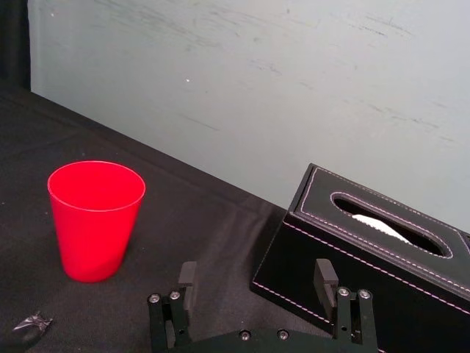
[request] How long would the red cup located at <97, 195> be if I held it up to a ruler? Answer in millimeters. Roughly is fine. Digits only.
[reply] 92
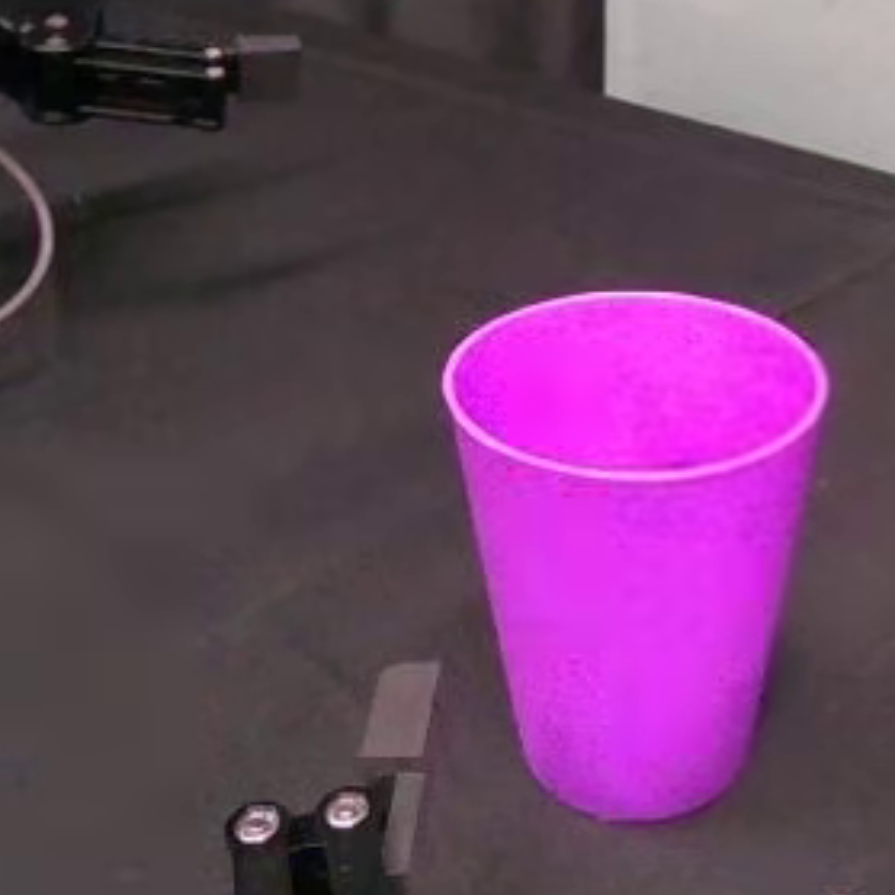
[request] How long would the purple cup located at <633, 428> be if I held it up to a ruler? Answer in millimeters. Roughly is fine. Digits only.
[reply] 94
